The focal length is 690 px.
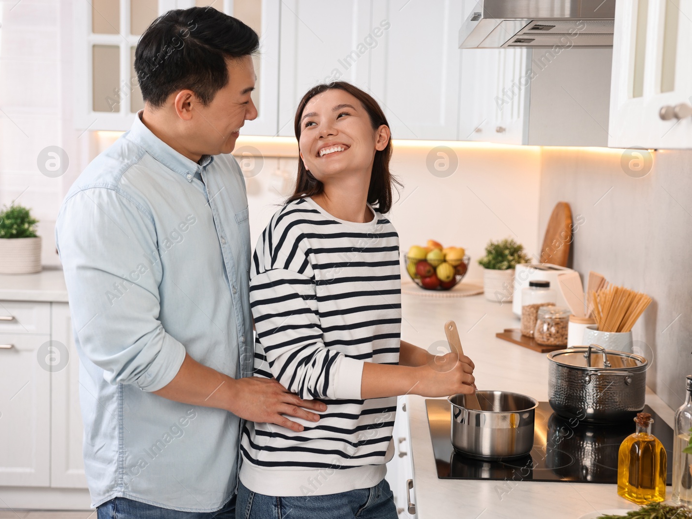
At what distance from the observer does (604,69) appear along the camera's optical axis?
2.05m

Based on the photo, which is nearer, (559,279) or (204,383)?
(204,383)

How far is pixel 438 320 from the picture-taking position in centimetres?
236

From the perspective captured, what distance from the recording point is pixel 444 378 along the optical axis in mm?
1105

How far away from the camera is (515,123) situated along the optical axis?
2262 mm

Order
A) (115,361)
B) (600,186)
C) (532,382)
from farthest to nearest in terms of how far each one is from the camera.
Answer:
(600,186), (532,382), (115,361)

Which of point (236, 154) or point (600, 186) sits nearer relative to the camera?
point (600, 186)

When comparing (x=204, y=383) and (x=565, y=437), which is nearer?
(x=204, y=383)

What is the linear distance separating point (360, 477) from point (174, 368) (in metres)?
0.36

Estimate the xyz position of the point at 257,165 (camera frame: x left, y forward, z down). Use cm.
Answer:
(41, 316, -43)

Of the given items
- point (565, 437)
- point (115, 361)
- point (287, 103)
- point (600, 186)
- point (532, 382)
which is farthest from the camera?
point (287, 103)

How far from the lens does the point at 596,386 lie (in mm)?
1321

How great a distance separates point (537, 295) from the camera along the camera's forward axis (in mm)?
2214

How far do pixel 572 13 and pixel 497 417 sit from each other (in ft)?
2.53

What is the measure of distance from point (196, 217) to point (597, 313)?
37.6 inches

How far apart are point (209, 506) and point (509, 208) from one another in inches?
89.5

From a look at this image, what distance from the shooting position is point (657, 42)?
82cm

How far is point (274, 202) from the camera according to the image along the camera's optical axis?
3.14 meters

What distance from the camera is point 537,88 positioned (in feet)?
6.88

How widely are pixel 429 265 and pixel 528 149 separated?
772 mm

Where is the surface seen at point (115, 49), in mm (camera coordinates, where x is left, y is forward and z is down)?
(922, 2749, -837)

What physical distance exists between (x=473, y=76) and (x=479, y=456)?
1.89 metres

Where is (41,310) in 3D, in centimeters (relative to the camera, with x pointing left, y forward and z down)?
(116, 263, 19)
